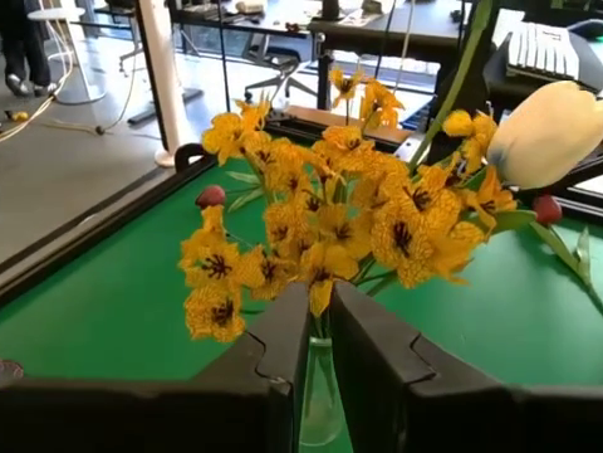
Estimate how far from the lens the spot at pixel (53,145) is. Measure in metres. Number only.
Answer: 2.625
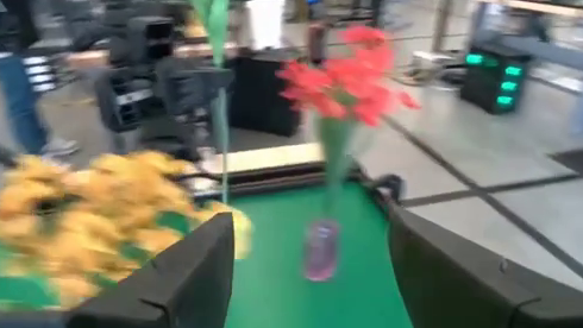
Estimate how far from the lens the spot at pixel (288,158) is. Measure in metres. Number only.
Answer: 0.868
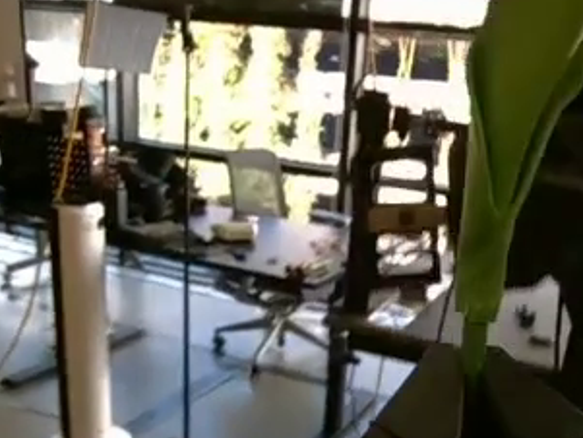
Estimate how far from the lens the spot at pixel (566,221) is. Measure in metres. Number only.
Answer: 0.205
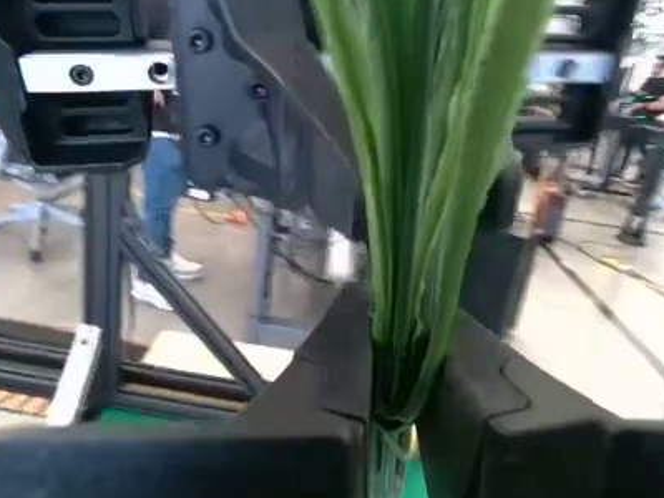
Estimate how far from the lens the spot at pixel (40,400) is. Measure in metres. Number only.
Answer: 0.636
